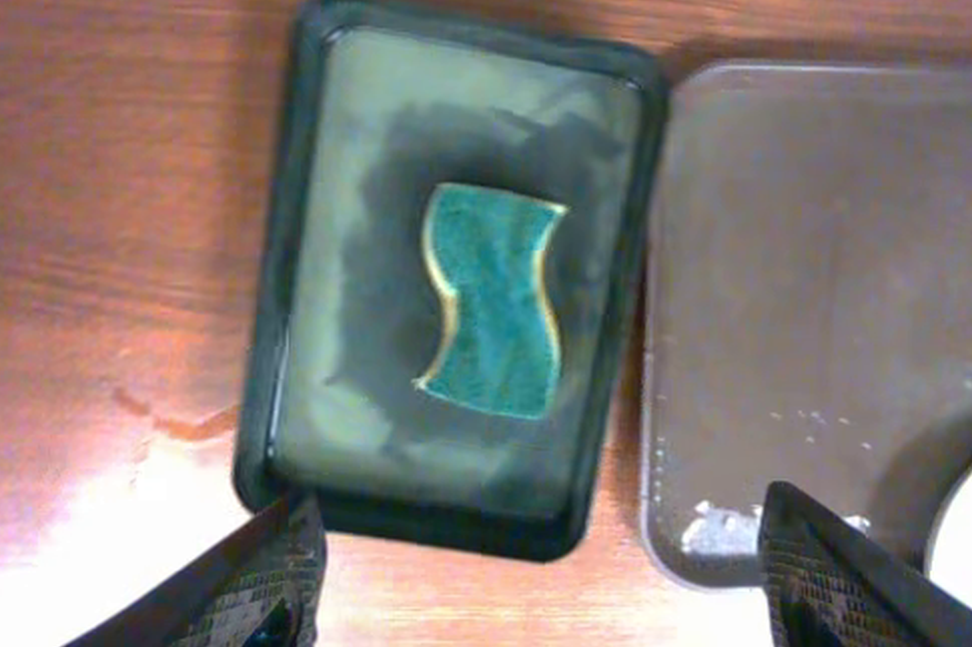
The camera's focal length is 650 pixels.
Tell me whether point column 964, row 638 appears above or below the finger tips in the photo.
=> below
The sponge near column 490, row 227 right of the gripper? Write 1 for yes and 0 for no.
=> 0
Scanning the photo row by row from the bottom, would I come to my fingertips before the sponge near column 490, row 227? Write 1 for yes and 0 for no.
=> 1
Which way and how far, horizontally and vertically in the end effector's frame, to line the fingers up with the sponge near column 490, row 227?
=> left 3.0 centimeters and down 4.7 centimeters
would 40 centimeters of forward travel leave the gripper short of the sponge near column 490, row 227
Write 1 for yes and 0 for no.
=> 0
